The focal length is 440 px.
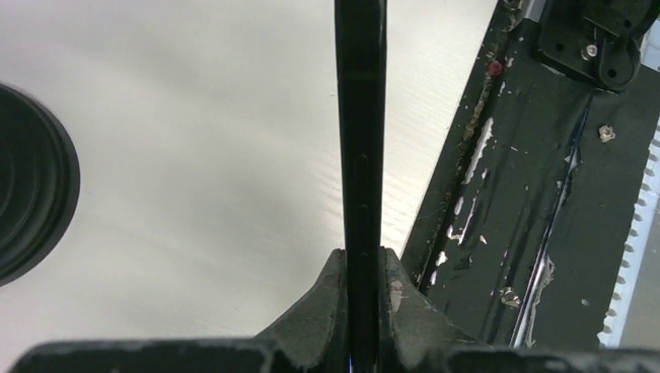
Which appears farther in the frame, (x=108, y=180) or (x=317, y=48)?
(x=317, y=48)

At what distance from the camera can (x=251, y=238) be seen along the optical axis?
24.8cm

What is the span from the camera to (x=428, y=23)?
0.922 ft

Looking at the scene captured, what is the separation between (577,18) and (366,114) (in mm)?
280

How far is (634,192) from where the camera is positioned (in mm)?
268

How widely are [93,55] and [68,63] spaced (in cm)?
1.4

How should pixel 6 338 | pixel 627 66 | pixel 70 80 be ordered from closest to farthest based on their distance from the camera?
1. pixel 6 338
2. pixel 70 80
3. pixel 627 66

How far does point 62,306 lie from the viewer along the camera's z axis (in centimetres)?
23.5

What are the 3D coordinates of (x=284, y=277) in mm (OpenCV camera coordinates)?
(-25, 51, 246)

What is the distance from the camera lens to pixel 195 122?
257 millimetres

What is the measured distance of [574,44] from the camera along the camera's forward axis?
277mm

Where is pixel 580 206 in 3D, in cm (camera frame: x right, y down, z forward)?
(15.9, 1.2, 26.3)

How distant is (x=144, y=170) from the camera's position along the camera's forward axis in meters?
0.25

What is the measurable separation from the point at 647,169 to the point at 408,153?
0.540 feet

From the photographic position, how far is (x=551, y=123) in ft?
0.90

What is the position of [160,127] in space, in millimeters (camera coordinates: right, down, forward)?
(-94, -33, 255)

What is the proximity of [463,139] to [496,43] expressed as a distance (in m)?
0.07

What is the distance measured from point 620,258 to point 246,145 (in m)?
0.24

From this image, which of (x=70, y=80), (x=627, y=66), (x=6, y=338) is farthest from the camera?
(x=627, y=66)

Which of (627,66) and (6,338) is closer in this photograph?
(6,338)

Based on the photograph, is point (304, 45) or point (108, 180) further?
point (304, 45)

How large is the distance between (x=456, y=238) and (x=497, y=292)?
0.04 metres

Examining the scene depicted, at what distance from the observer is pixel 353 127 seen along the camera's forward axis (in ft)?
0.24
